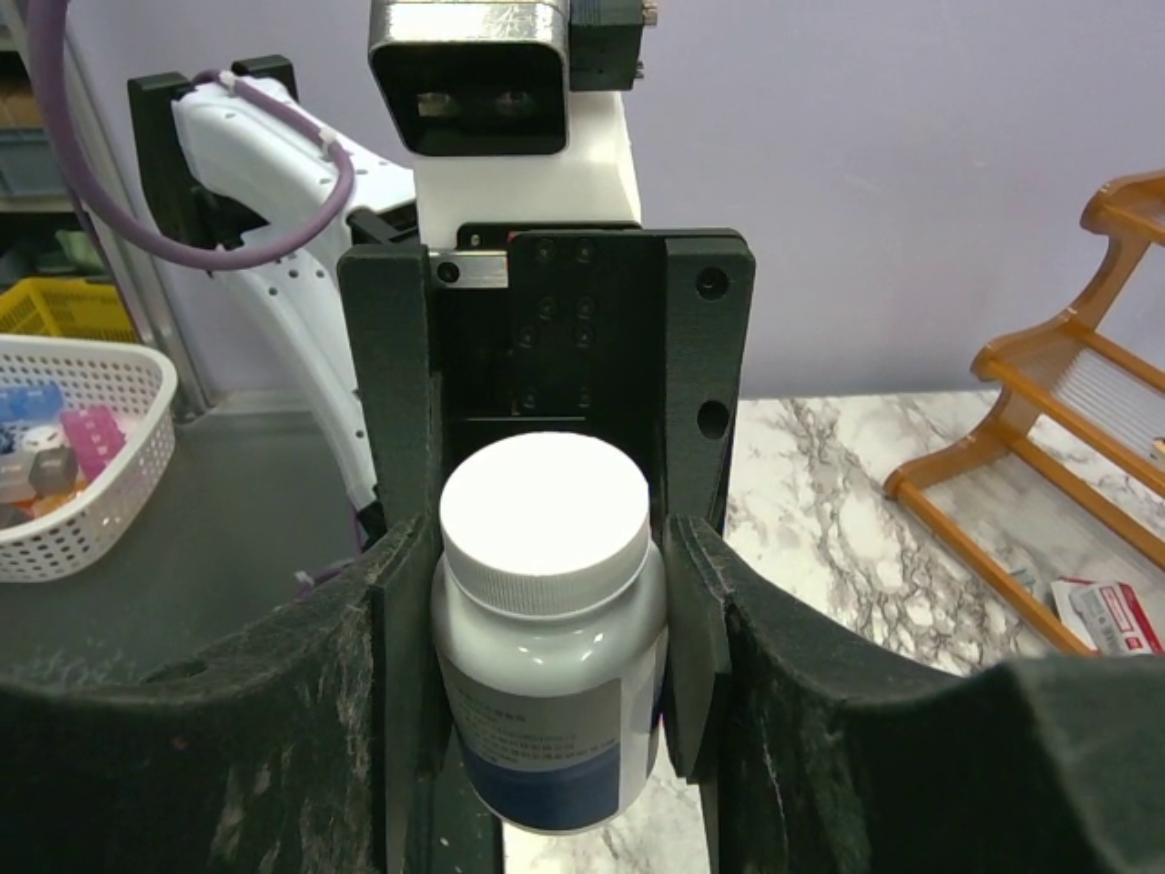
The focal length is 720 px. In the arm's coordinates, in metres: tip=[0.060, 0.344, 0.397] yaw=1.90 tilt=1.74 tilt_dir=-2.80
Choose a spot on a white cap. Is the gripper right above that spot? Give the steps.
White cap: at (548, 510)
Where the gripper would land: (553, 528)
Offset right in the picture ≈ -0.001 m
Offset up in the picture ≈ -0.012 m (measured in the arm's xy plane; from this camera angle, the point appears above the landing spot)
Picture right, in the arm's axes = (cos(yaw), sin(yaw)) = (cos(1.90), sin(1.90)) = (-0.323, 0.946)
Picture up, in the arm's axes = (-sin(yaw), cos(yaw)) = (-0.946, -0.323)
Move = offset right × picture right + offset up × picture up = -0.001 × (-0.323, 0.946) + (-0.012) × (-0.946, -0.323) = (0.012, 0.003) m
Target = tip + move = (0.060, 0.344) + (0.012, 0.003) = (0.072, 0.347) m
Length of the move = √(0.012² + 0.003²) = 0.012 m
Lined up (within 0.02 m)? 0.012 < 0.02, so yes
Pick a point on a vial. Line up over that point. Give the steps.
Vial: at (548, 583)
Where the gripper would land: (553, 528)
Offset right in the picture ≈ -0.001 m
Offset up in the picture ≈ -0.027 m
Picture right, in the arm's axes = (cos(yaw), sin(yaw)) = (cos(1.90), sin(1.90)) = (-0.323, 0.946)
Picture up, in the arm's axes = (-sin(yaw), cos(yaw)) = (-0.946, -0.323)
Move = offset right × picture right + offset up × picture up = -0.001 × (-0.323, 0.946) + (-0.027) × (-0.946, -0.323) = (0.026, 0.008) m
Target = tip + move = (0.060, 0.344) + (0.026, 0.008) = (0.086, 0.352) m
Length of the move = √(0.026² + 0.008²) = 0.027 m
Already lined up (within 0.02 m)? 0.027 ≥ 0.02, so no
